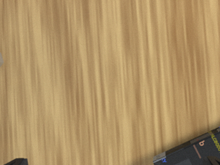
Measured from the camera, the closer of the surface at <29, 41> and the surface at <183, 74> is the surface at <183, 74>.
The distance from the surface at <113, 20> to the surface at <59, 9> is 1.9in.
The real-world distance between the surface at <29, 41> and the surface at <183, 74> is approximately 5.2in.
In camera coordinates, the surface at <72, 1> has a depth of 8.0in.
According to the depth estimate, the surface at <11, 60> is 8.5in from the camera.
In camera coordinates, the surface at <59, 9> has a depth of 8.1in.
